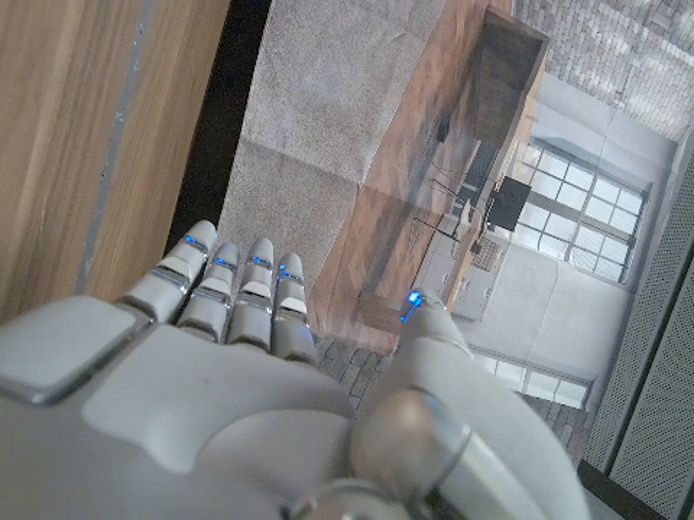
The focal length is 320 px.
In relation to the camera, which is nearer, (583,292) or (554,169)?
(554,169)

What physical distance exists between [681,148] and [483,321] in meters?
0.474

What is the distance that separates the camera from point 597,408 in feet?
2.295

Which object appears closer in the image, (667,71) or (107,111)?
(107,111)

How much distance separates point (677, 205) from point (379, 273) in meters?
1.298

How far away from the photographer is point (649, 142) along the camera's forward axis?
651mm

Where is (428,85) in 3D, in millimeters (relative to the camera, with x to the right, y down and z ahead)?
(122, -248, 520)

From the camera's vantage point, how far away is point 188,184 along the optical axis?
1.574 feet

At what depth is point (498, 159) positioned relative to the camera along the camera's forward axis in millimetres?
569

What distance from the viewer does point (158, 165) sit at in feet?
1.138

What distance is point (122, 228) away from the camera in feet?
0.961

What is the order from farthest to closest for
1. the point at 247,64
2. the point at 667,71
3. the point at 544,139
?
1. the point at 667,71
2. the point at 544,139
3. the point at 247,64

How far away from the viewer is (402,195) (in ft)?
1.738

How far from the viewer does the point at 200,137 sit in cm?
47.5

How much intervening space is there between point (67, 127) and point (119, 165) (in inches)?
3.20

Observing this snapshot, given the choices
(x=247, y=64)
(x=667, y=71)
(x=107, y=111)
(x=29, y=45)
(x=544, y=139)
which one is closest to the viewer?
(x=29, y=45)

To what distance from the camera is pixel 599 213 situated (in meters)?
0.640

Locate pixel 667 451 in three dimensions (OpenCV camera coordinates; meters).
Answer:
(0.989, 0.556, 1.121)

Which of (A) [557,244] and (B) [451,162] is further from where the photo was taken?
(A) [557,244]

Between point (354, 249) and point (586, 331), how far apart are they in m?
0.485

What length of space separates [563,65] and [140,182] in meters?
0.663

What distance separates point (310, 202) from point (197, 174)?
0.597 ft

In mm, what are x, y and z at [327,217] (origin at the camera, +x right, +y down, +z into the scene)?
(-33, -61, 499)
